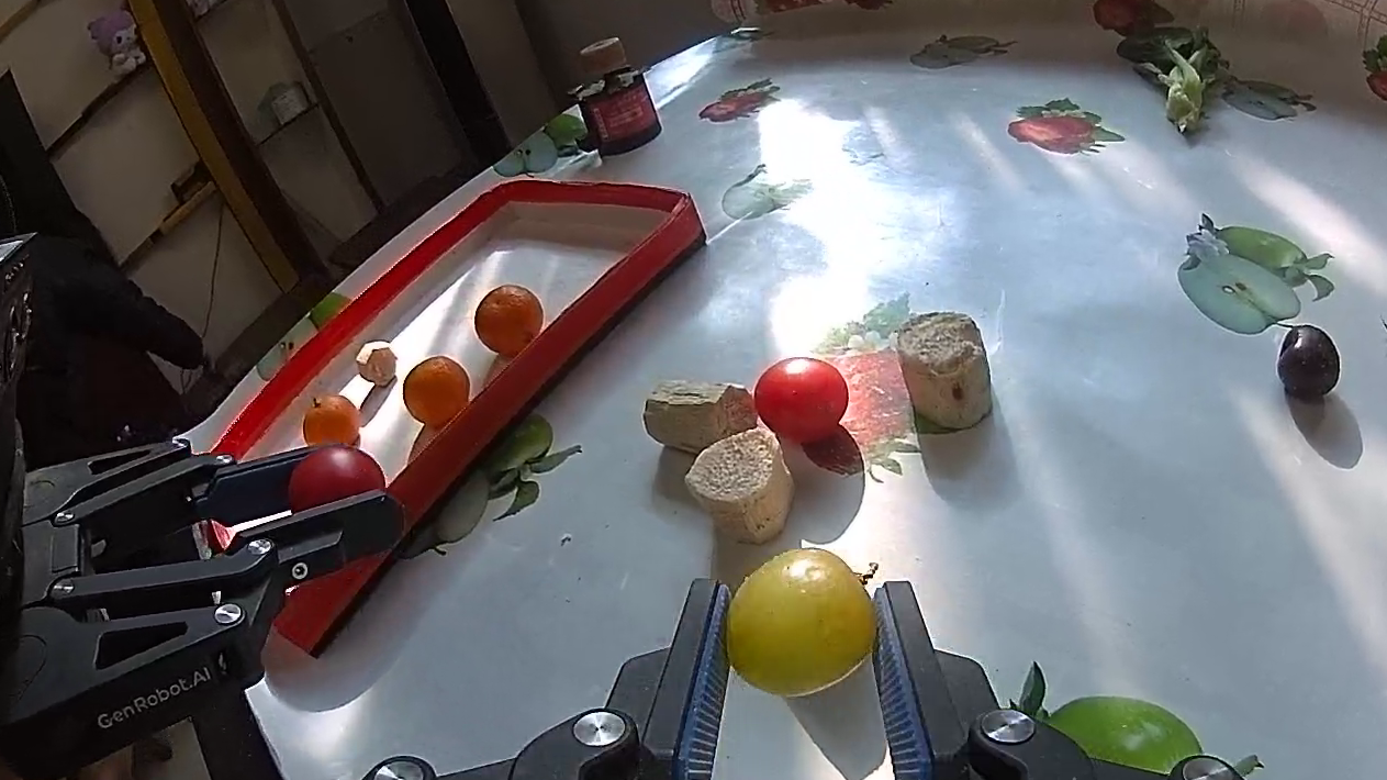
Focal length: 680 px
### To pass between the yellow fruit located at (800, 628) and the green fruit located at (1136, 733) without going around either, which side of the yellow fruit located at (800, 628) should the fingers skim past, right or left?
right

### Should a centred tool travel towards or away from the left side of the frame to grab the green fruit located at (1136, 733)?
away from

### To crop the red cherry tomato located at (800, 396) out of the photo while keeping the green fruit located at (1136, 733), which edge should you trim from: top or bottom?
top

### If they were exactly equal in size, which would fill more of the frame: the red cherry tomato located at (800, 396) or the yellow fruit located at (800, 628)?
the yellow fruit

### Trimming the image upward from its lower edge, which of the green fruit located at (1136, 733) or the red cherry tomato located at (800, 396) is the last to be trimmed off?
the red cherry tomato

